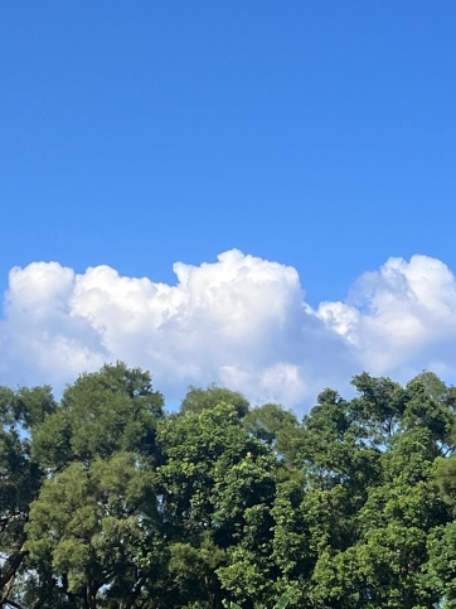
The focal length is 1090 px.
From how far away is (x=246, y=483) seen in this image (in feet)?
129

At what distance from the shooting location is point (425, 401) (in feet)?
144

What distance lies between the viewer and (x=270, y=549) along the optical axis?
39.0 m

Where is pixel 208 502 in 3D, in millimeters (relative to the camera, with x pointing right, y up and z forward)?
(-730, -7465, 40797)

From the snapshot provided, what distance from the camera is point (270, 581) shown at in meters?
37.6

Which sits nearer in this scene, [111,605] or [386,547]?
[386,547]

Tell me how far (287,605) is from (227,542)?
4.35 meters

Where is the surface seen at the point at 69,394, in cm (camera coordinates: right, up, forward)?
(-644, -365, 4403)

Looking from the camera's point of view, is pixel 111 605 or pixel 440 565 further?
pixel 111 605

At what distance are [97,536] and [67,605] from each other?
8265mm

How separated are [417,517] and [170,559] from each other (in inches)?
348

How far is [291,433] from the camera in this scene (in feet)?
144

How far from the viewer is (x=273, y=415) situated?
4575 centimetres

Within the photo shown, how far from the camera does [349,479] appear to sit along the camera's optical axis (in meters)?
40.6

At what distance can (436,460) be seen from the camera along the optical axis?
39.0 meters

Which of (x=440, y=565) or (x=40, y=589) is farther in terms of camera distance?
(x=40, y=589)

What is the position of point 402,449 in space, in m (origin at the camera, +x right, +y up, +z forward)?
(6.45, -5.37, 40.46)

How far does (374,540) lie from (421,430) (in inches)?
233

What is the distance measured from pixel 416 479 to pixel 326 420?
547cm

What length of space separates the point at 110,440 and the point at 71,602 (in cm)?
773

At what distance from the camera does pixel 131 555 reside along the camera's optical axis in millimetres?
39464
